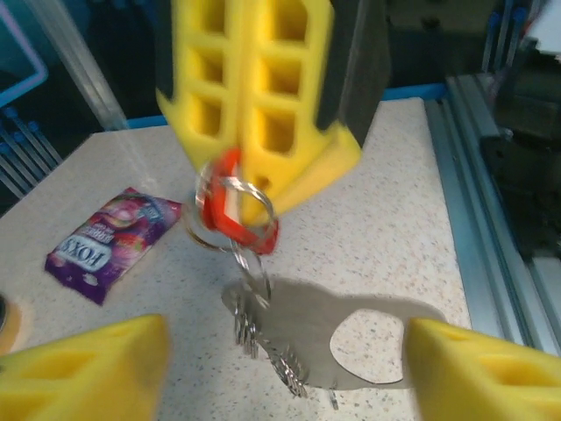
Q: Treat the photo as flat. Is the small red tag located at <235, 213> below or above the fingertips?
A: above
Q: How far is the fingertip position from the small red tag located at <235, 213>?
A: 1.4 inches
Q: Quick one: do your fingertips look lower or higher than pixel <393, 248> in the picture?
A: lower
